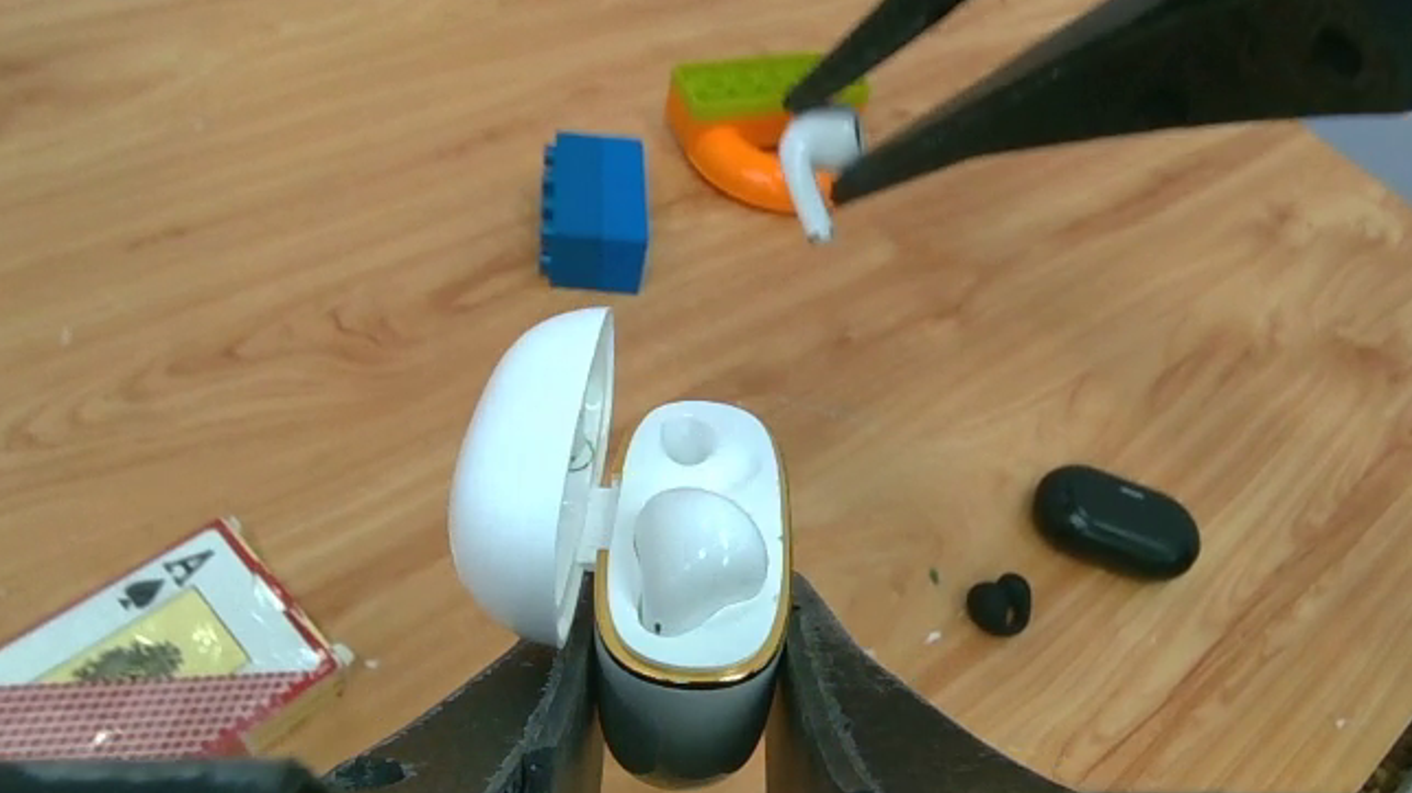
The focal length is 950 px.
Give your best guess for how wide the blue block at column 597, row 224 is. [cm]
4.4 cm

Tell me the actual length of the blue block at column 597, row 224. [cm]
6.9 cm

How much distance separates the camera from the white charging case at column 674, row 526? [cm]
10.5 cm

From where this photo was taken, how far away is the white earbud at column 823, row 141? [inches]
8.0 in

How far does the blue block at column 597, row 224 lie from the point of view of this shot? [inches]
15.1 in

